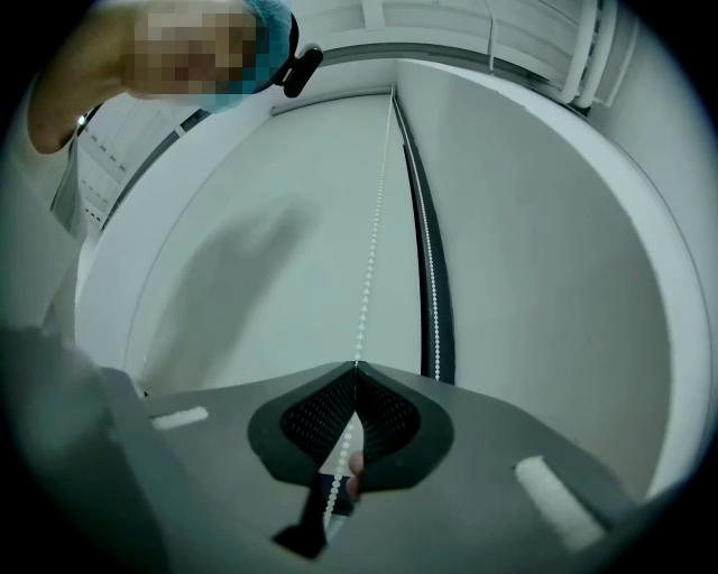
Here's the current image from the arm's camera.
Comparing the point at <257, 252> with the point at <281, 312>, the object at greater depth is the point at <257, 252>.
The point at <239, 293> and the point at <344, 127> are 25.8 inches apart.
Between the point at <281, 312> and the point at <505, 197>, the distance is 12.8 inches.
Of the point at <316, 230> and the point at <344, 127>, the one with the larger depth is the point at <344, 127>.
